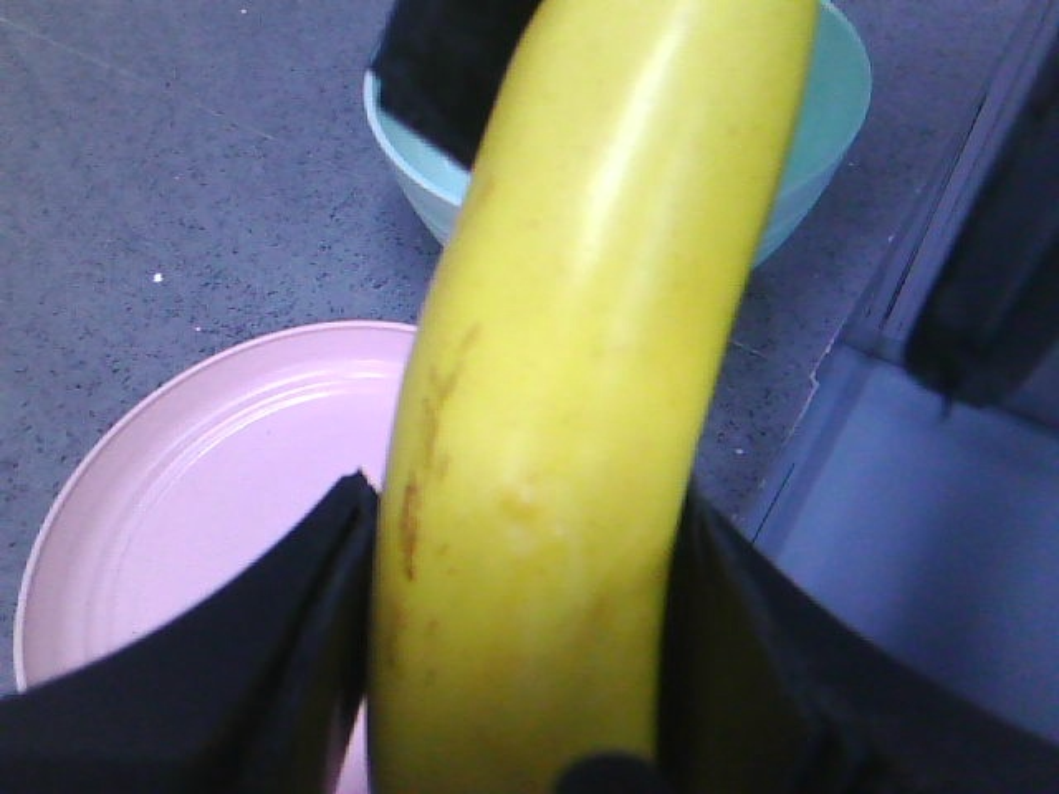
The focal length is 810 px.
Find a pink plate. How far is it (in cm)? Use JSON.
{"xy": [222, 459], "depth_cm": 33.0}
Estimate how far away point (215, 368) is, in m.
0.34
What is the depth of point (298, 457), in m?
0.33
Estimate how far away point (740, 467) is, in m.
0.32
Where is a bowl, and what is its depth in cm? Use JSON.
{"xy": [844, 91], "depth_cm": 32.1}
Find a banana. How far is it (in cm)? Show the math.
Pixel: (583, 301)
Opposite edges: (413, 355), (702, 420)
Size in the image = sqrt((702 - 413)^2 + (420 - 355)^2) = 296 px
Real size: about 3.5 cm
Depth = focal length * real size / size in the image = 810 * 3.5 / 296 = 9.6 cm
